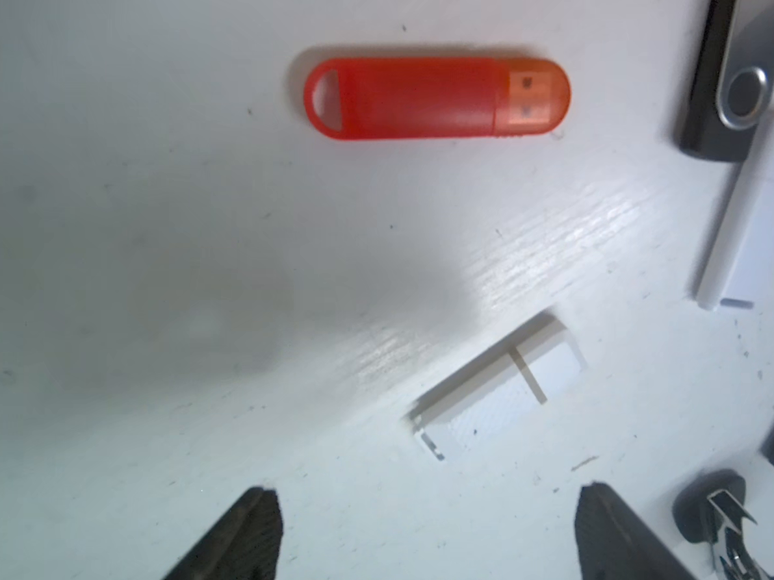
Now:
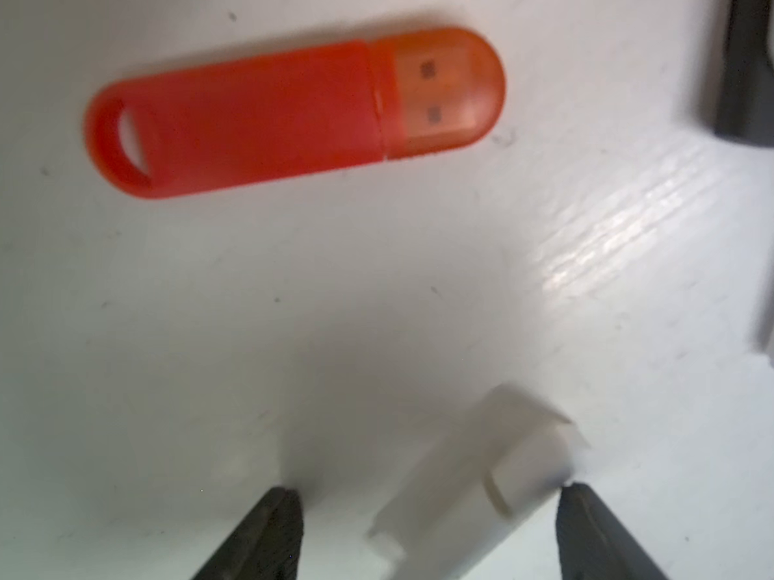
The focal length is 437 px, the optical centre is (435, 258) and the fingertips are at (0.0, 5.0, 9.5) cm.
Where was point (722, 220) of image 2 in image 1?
[678, 206]
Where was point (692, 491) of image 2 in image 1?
[642, 399]
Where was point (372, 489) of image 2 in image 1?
[424, 370]
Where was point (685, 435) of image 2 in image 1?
[642, 355]
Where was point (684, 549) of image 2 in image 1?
[633, 444]
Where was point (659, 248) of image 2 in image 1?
[639, 220]
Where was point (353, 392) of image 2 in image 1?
[429, 301]
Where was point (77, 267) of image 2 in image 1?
[255, 182]
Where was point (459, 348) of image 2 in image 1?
[506, 276]
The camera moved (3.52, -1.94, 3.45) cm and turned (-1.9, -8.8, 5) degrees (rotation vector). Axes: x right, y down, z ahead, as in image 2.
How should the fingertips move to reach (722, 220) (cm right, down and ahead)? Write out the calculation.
In image 1: (678, 206)
Lens distortion: small
With the camera's turn undone = (678, 206) rotated by (1.9, 8.8, -5) degrees = (770, 158)
Shift in y = 158 − 220 = -62 px
Pixels from centre = 158 − 258 = -100 px
Depth = (focal length × move down − pixels from centre × move ahead) / shift = (437 × (-1.94) − (-100) × 3.45) / (-62) = (-847.78 − (-345)) / (-62) = -502.78 / (-62) = 8.1 cm
Right of the camera = (x − centre x) × depth / focal length = (722 − 435) × 8.1 / 437 = 5.3 cm
Down from the camera = (y − centre y) × depth / focal length = (220 − 258) × 8.1 / 437 = -0.7 cm
Offset = (right, down, depth) − fingertips = (5.3, -0.7, 8.1) − (0.0, 5.0, 9.5) = (5.3, -5.7, -1.4) cm
If I closed now, would that point be between the fingertips? no
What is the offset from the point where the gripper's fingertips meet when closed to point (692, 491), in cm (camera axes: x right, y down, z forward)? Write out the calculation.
In image 1: (642, 399)
Lens distortion: small
With the camera's turn undone = (642, 399) rotated by (1.9, 8.8, -5) degrees = (741, 372)
Shift in y = 372 − 491 = -119 px
Pixels from centre = 372 − 258 = 114 px
Depth = (focal length × move down − pixels from centre × move ahead) / shift = (437 × (-1.94) − 114 × 3.45) / (-119) = (-847.78 − 393.3) / (-119) = -1241.08 / (-119) = 10.4 cm
Right of the camera ≈ 6.1 cm
Down from the camera ≈ 5.2 cm
Offset = (right, down, depth) − fingertips = (6.1, 5.2, 10.4) − (0.0, 5.0, 9.5) = (6.1, 0.2, 0.9) cm
If I closed now, would that point be between the fingertips? no
